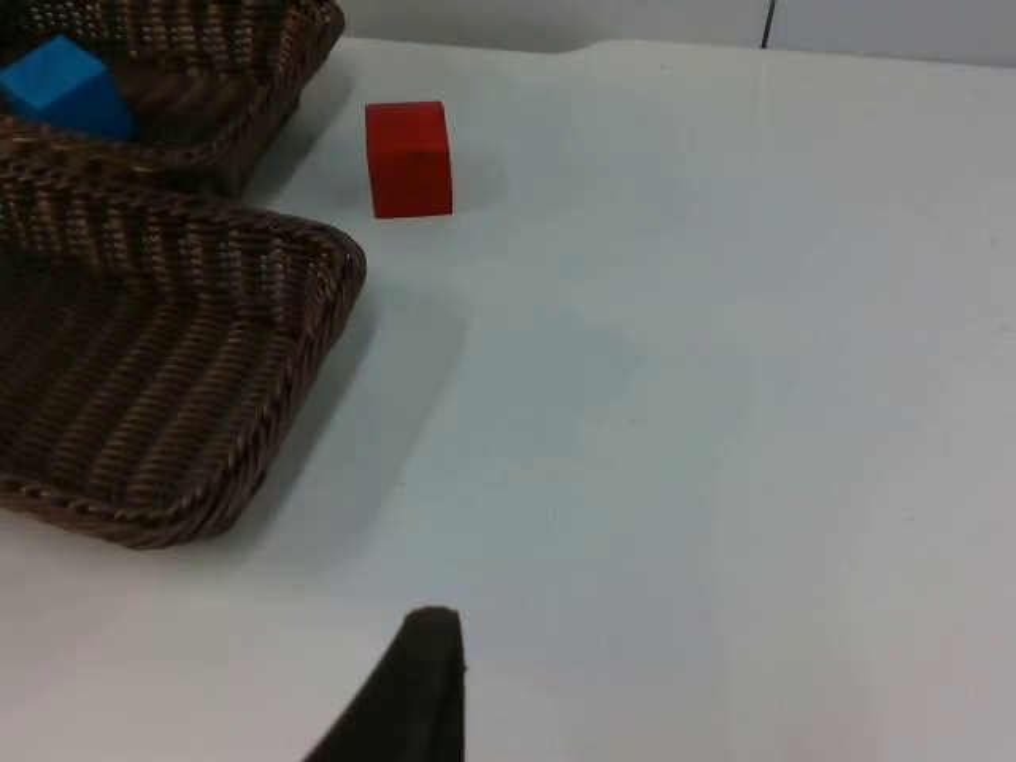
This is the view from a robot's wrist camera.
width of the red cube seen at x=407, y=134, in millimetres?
48

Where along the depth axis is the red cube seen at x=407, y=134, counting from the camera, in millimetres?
570

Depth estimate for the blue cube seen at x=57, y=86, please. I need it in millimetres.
569

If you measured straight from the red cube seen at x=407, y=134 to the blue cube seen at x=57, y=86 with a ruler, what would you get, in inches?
8

